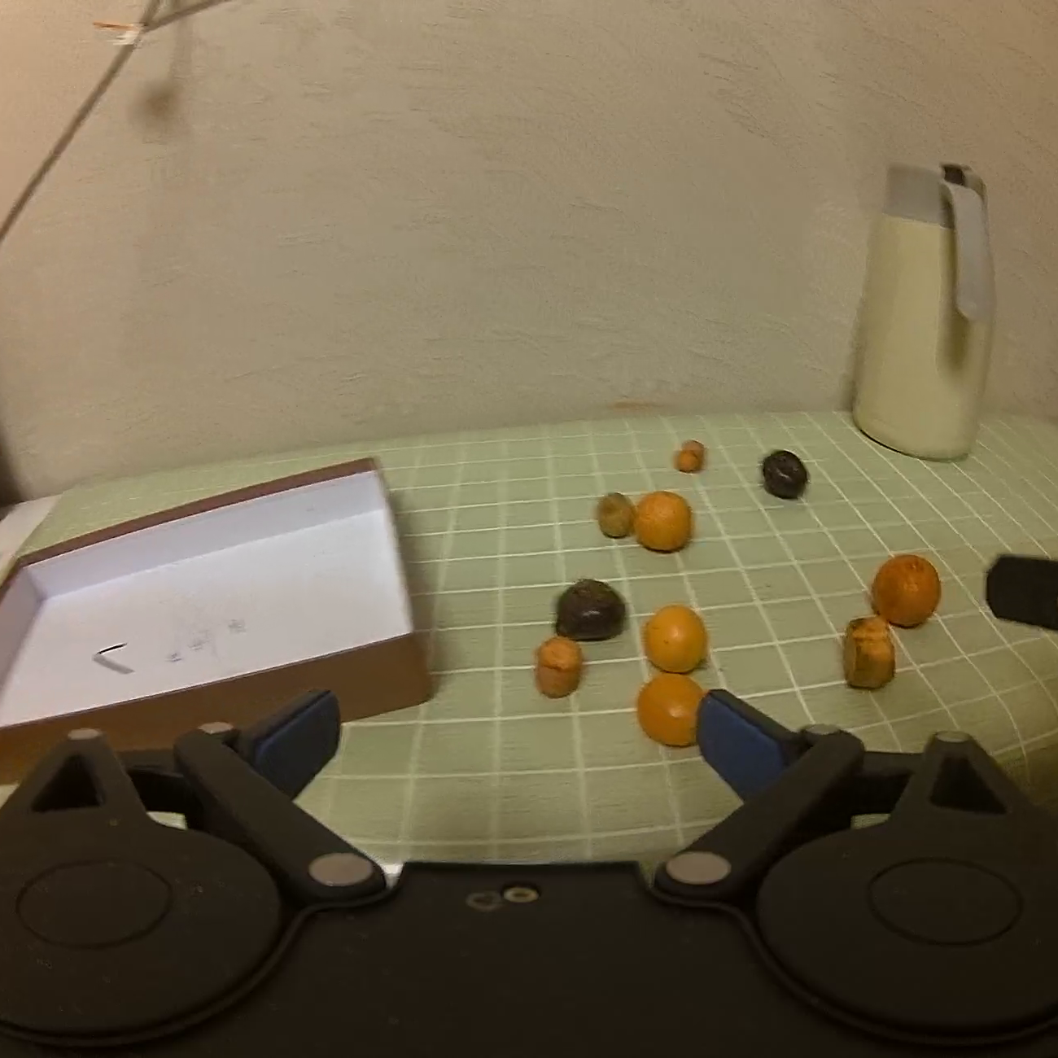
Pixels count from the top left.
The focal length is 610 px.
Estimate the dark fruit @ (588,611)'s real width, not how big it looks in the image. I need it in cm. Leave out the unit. 3.7
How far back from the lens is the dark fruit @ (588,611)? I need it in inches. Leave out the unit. 12.5
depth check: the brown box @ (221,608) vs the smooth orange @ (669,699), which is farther brown box
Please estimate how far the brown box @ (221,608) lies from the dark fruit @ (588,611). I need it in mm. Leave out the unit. 242
